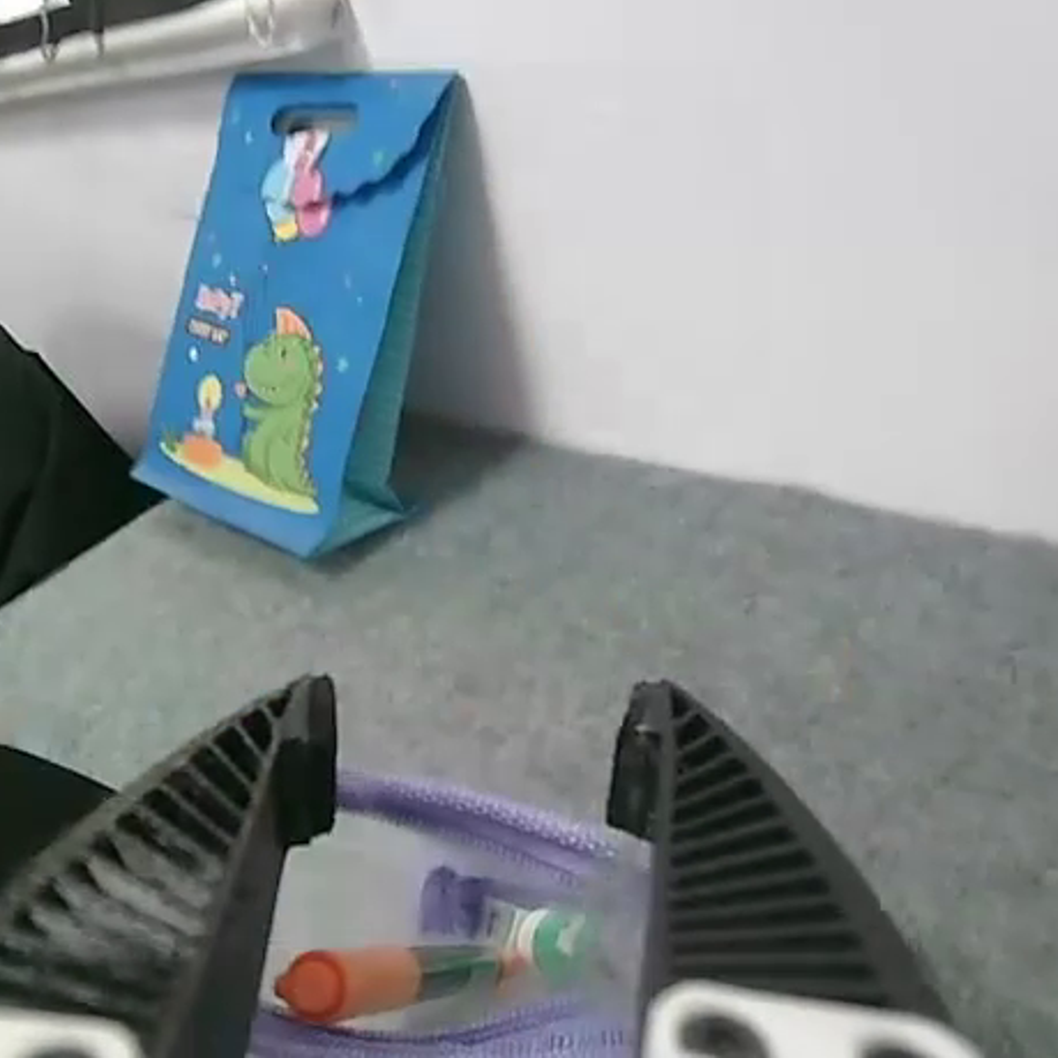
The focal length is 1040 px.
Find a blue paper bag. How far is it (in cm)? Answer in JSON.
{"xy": [275, 411], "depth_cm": 60.0}
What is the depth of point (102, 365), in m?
1.059
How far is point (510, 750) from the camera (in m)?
0.428
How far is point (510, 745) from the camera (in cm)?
43.0
